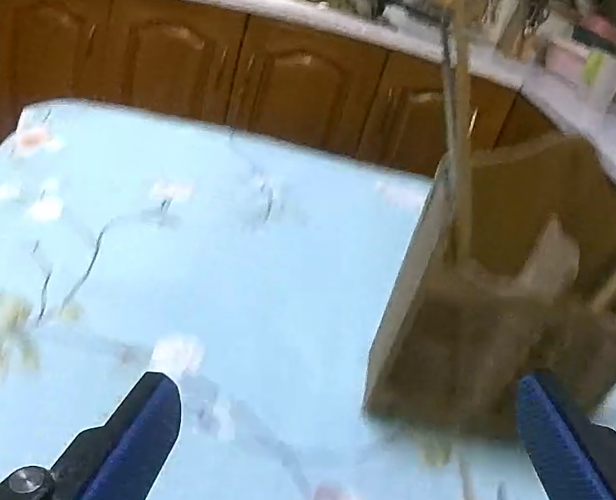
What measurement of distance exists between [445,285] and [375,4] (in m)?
1.177

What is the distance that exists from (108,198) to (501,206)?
0.996 ft

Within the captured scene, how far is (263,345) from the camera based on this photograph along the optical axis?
0.322 meters

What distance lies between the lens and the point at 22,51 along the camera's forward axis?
114.7 cm

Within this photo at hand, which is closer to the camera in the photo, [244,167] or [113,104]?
[244,167]

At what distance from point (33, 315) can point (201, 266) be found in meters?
0.127

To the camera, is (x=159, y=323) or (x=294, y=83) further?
(x=294, y=83)

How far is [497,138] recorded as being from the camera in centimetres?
127.7

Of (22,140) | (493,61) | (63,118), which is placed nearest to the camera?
(22,140)

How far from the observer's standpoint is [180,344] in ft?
0.995

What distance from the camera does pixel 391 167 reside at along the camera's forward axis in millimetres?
1343

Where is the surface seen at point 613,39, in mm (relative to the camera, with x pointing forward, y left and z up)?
(1362, -983, 686)

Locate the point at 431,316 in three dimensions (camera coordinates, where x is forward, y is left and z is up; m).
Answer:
(0.251, -0.061, -0.033)

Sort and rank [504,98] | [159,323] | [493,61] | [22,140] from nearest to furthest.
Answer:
1. [159,323]
2. [22,140]
3. [504,98]
4. [493,61]

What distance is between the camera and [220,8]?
43.62 inches

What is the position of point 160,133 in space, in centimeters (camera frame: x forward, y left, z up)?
(52.2, 15.7, 12.3)

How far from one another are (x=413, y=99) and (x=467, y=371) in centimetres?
107.7

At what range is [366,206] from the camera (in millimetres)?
500

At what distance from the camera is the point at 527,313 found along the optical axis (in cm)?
24.0

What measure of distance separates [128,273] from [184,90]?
997 millimetres

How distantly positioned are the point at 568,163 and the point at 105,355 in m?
0.286

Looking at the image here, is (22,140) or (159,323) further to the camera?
(22,140)

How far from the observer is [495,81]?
119.1 centimetres
